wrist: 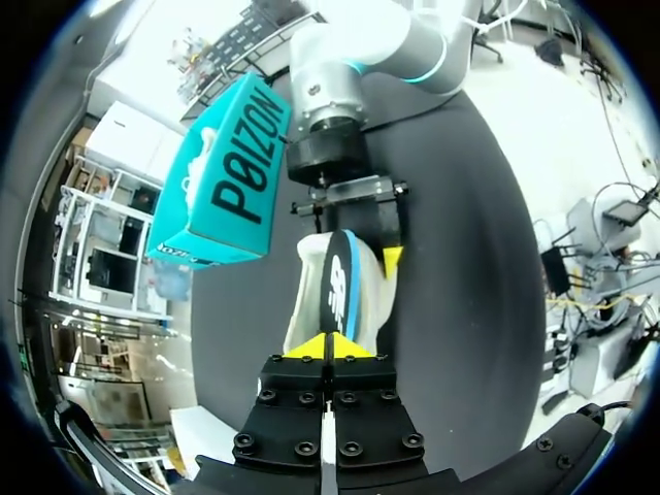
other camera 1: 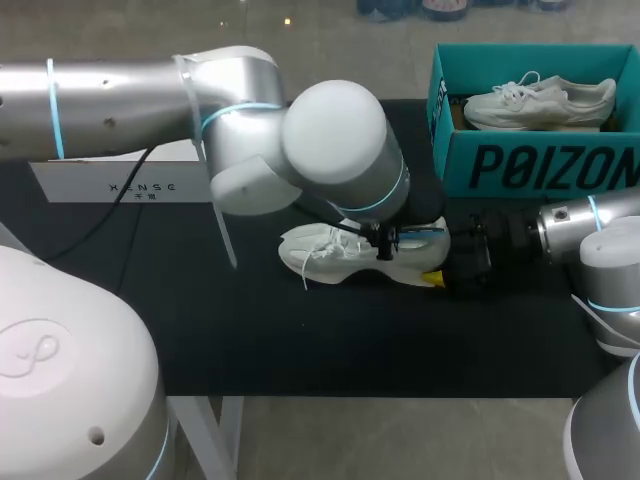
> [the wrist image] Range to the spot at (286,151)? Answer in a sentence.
Along the camera's viewing axis, the spot at (286,151) is 18.6 centimeters out.
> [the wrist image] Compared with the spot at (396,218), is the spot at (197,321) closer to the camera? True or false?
false
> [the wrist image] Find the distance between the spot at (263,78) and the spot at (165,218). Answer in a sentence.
A straight line from the spot at (263,78) to the spot at (165,218) would be 293.1 centimeters long.
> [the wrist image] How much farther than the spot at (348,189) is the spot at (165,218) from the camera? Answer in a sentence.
Along the optical axis, the spot at (165,218) is offset behind the spot at (348,189) by 19.2 centimeters.
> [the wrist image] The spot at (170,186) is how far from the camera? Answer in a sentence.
The distance from the camera to the spot at (170,186) comes out to 43.3 centimeters.
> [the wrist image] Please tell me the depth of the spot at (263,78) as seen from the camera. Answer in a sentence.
The picture puts the spot at (263,78) at a depth of 215.3 centimeters.
